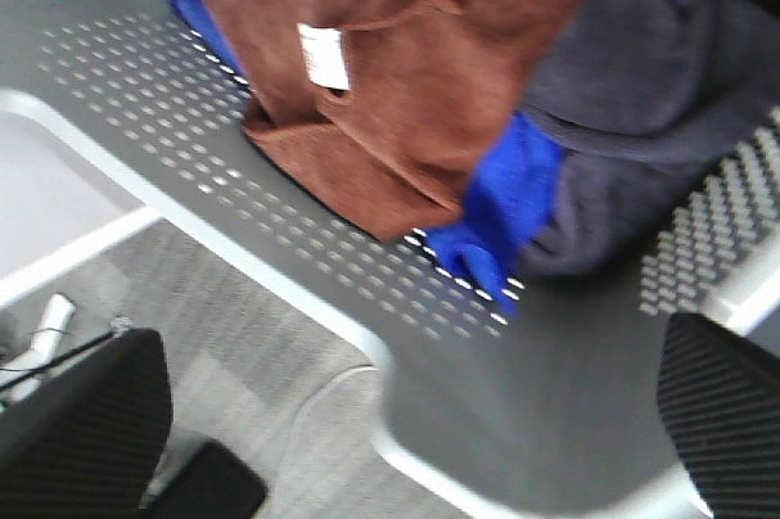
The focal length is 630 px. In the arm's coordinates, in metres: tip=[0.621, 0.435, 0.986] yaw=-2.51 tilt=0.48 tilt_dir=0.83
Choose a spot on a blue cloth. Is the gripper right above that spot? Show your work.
Blue cloth: pixel (508, 202)
Going straight down, the gripper lands at: (596, 115)
Gap right in the picture ≈ -0.033 m
Gap up in the picture ≈ -0.048 m
Picture right, in the arm's axes = (cos(yaw), sin(yaw)) = (cos(-2.51), sin(-2.51)) = (-0.807, -0.590)
Picture up, in the arm's axes = (-sin(yaw), cos(yaw)) = (0.590, -0.807)
Move = gap right × picture right + gap up × picture up = -0.033 × (-0.807, -0.590) + (-0.048) × (0.590, -0.807) = (-0.002, 0.058) m
New position = tip + move = (0.621, 0.435) + (-0.002, 0.058) = (0.619, 0.493) m
Length of the move = √((-0.002)² + 0.058²) = 0.058 m
Lined up (within 0.02 m)? 0.058 ≥ 0.02, so no
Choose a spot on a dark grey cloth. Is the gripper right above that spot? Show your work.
Dark grey cloth: pixel (655, 86)
Going straight down, the gripper lands at: (596, 115)
Gap right in the picture ≈ 0.021 m
Gap up in the picture ≈ 0.017 m
Picture right, in the arm's axes = (cos(yaw), sin(yaw)) = (cos(-2.51), sin(-2.51)) = (-0.807, -0.590)
Picture up, in the arm's axes = (-sin(yaw), cos(yaw)) = (0.590, -0.807)
Move = gap right × picture right + gap up × picture up = 0.021 × (-0.807, -0.590) + 0.017 × (0.590, -0.807) = (-0.007, -0.026) m
New position = tip + move = (0.621, 0.435) + (-0.007, -0.026) = (0.614, 0.409) m
Length of the move = √((-0.007)² + (-0.026)²) = 0.027 m
Lined up (within 0.02 m)? 0.027 ≥ 0.02, so no
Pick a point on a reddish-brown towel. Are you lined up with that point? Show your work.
Reddish-brown towel: pixel (384, 50)
Going straight down, the gripper lands at: (596, 115)
Gap right in the picture ≈ -0.094 m
Gap up in the picture ≈ 0.018 m
Picture right, in the arm's axes = (cos(yaw), sin(yaw)) = (cos(-2.51), sin(-2.51)) = (-0.807, -0.590)
Picture up, in the arm's axes = (-sin(yaw), cos(yaw)) = (0.590, -0.807)
Move = gap right × picture right + gap up × picture up = -0.094 × (-0.807, -0.590) + 0.018 × (0.590, -0.807) = (0.086, 0.041) m
New position = tip + move = (0.621, 0.435) + (0.086, 0.041) = (0.707, 0.476) m
Length of the move = √(0.086² + 0.041²) = 0.095 m
Lined up (within 0.02 m)? 0.095 ≥ 0.02, so no
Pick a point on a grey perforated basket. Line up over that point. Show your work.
Grey perforated basket: pixel (153, 86)
Going straight down, the gripper lands at: (596, 115)
Gap right in the picture ≈ -0.208 m
Gap up in the picture ≈ -0.010 m (as if seen from straight overhead; perspective puts the point's pixel above the landing spot)
Picture right, in the arm's axes = (cos(yaw), sin(yaw)) = (cos(-2.51), sin(-2.51)) = (-0.807, -0.590)
Picture up, in the arm's axes = (-sin(yaw), cos(yaw)) = (0.590, -0.807)
Move = gap right × picture right + gap up × picture up = -0.208 × (-0.807, -0.590) + (-0.010) × (0.590, -0.807) = (0.162, 0.131) m
New position = tip + move = (0.621, 0.435) + (0.162, 0.131) = (0.783, 0.566) m
Length of the move = √(0.162² + 0.131²) = 0.208 m
Already lined up (within 0.02 m)? 0.208 ≥ 0.02, so no
